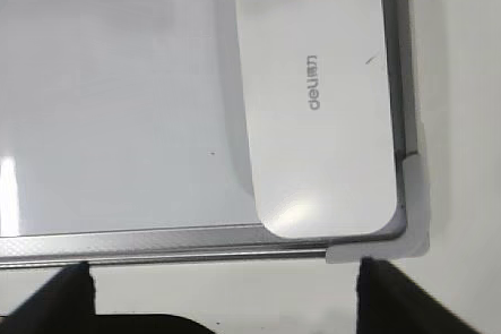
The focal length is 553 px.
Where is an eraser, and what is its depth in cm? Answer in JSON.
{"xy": [318, 83], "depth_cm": 24.3}
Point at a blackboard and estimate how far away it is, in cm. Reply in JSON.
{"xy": [90, 250], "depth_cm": 30.4}
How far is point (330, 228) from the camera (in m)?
0.25
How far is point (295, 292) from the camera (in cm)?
29.3
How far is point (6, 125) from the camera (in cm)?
30.6
